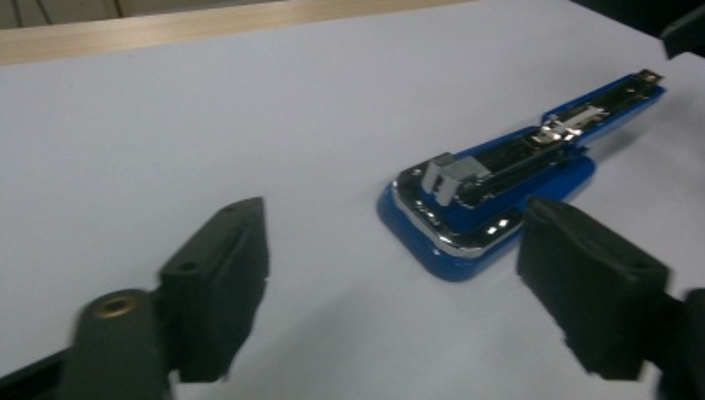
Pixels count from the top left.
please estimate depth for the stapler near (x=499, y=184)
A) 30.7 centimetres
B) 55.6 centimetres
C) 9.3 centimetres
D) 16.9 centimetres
D
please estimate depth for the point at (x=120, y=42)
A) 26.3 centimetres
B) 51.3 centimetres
A
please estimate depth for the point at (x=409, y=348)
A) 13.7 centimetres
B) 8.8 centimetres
A
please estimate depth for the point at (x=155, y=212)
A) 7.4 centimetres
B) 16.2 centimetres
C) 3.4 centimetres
B
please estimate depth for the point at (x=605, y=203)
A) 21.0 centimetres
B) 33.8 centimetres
A
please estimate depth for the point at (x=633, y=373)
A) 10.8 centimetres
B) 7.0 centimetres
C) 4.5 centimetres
B
